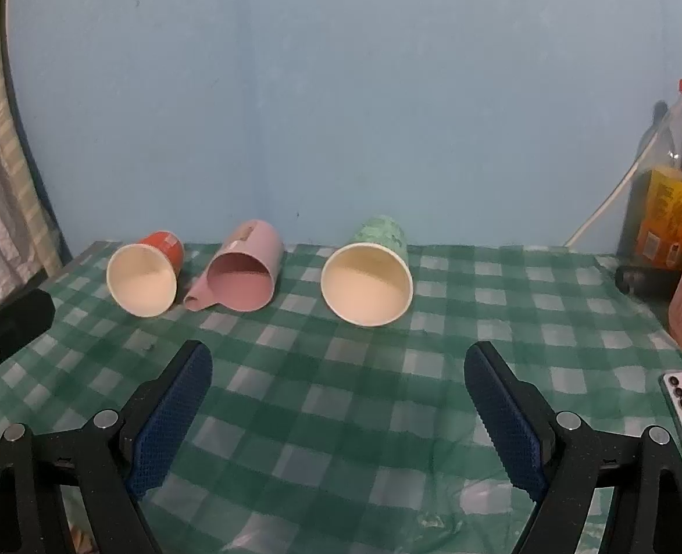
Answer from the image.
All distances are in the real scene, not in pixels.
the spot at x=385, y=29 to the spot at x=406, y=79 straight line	6.5 cm
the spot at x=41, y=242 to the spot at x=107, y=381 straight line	45.8 cm
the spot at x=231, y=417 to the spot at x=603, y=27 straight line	58.0 cm
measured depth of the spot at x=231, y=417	26.4 cm
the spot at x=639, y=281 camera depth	32.5 cm
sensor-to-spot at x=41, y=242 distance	52.0 cm
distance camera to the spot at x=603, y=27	26.6 cm
